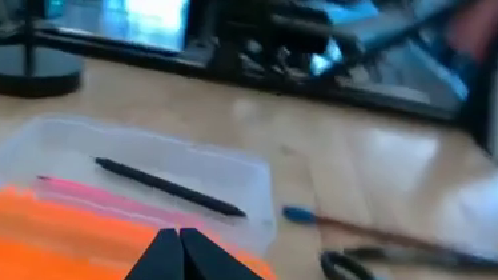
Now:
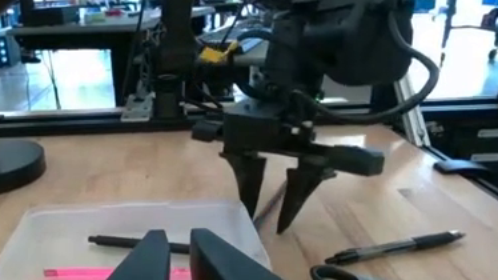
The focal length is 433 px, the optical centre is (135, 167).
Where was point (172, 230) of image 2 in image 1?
[185, 174]
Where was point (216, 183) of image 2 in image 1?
[252, 143]
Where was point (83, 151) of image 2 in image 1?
[126, 80]
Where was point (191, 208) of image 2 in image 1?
[212, 156]
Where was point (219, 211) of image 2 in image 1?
[240, 166]
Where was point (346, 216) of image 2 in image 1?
[386, 213]
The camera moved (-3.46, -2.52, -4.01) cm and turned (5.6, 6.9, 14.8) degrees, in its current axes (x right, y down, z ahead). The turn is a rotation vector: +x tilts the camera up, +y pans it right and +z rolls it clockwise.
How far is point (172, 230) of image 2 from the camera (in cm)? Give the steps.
In image 1: (185, 174)
Lens distortion: small
With the camera's turn undone = (185, 174) rotated by (-5.6, -6.9, -14.8) degrees = (139, 210)
Disparity in x = 139 - 172 = -33 px
Pixels from centre = 139 - 135 = 4 px
Depth = (focal length * move right - pixels from centre * move ahead) / disparity = (433 * (-3.46) - 4 * (-4.01)) / (-33) = (-1498.18 - (-16.04)) / (-33) = -1482.14 / (-33) = 44.9 cm
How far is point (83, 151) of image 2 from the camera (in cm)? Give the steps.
In image 1: (126, 80)
Lens distortion: small
With the camera's turn undone = (126, 80) rotated by (-5.6, -6.9, -14.8) degrees = (58, 134)
Disparity in x = 58 - 83 = -25 px
Pixels from centre = 58 - 135 = -77 px
Depth = (focal length * move right - pixels from centre * move ahead) / disparity = (433 * (-3.46) - (-77) * (-4.01)) / (-25) = (-1498.18 - 308.77) / (-25) = -1806.95 / (-25) = 72.3 cm
